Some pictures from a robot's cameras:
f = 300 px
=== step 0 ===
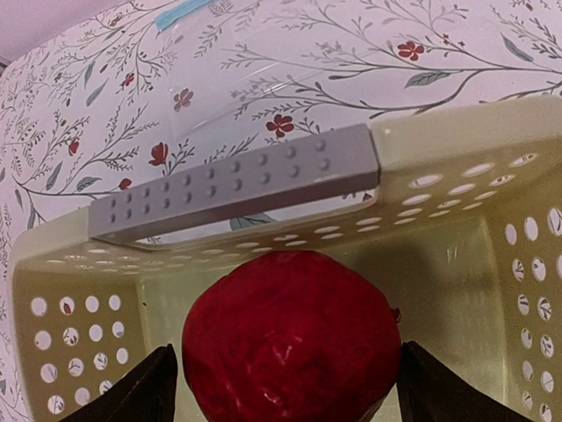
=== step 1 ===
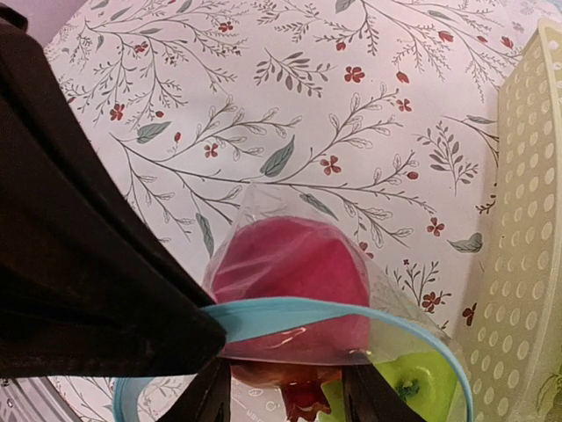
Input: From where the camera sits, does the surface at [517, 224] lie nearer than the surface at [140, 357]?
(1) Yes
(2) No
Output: 2
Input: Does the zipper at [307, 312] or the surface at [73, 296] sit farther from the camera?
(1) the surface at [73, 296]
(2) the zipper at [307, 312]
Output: 2
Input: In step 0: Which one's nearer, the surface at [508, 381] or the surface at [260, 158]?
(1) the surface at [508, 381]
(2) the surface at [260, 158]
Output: 2
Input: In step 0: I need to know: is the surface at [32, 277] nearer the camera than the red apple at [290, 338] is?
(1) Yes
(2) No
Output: 2
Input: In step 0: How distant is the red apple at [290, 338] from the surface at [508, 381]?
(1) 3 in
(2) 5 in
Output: 2
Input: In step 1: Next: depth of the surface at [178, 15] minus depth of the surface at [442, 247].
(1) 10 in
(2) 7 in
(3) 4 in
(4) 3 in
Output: 4
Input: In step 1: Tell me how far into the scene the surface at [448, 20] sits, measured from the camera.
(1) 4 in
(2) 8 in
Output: 2
